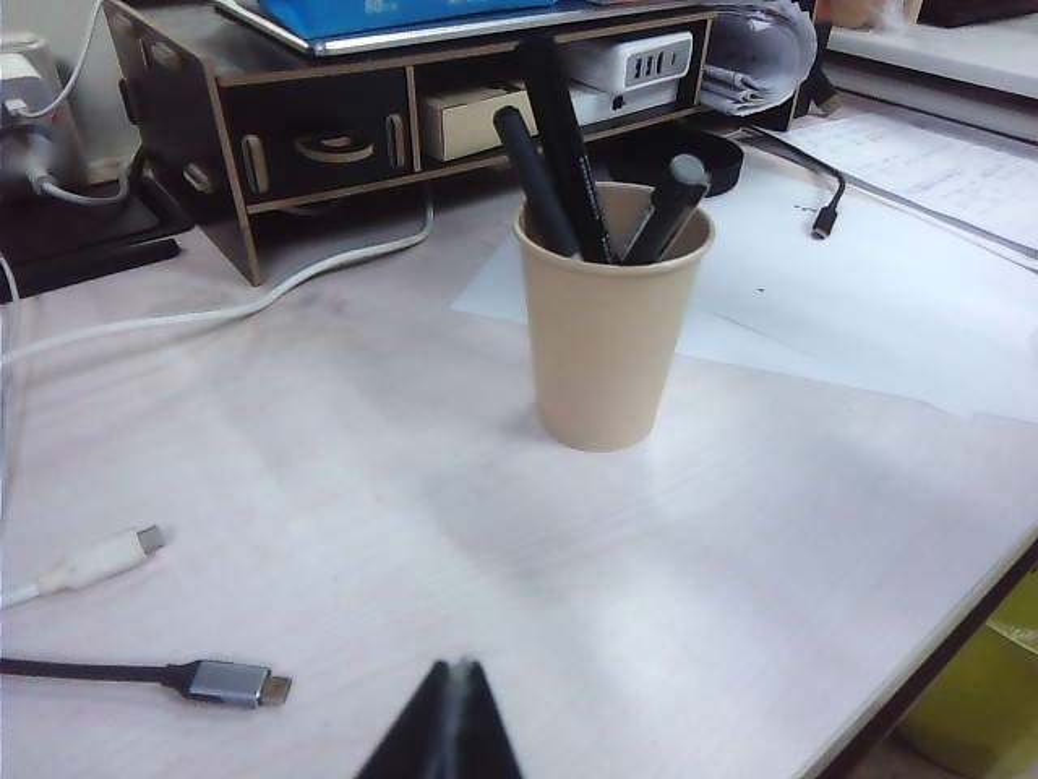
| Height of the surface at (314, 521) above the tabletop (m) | 0.00 |
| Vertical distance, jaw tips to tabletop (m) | 0.12 |
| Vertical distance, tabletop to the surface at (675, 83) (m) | 0.06 |
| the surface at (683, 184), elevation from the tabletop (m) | 0.12 |
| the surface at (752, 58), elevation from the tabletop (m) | 0.07 |
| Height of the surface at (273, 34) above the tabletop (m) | 0.11 |
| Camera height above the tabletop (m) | 0.21 |
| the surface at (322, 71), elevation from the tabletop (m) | 0.11 |
